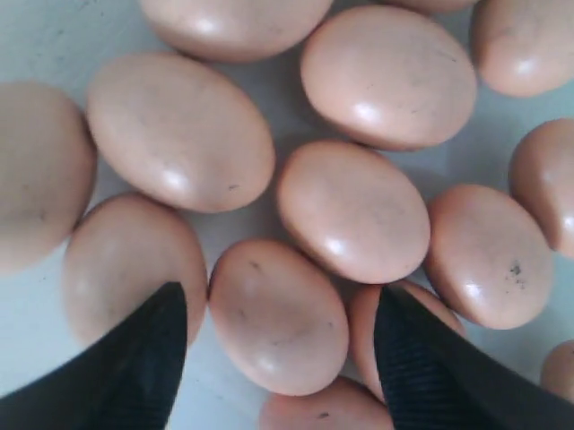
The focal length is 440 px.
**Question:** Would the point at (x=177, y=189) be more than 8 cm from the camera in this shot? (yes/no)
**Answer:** Yes.

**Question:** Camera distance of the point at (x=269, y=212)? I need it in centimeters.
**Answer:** 17

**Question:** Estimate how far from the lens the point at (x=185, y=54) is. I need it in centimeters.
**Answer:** 12

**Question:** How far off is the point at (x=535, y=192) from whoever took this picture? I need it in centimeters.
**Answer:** 15

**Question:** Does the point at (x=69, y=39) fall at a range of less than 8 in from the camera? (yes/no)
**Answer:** Yes.

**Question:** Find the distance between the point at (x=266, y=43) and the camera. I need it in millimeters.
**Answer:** 120

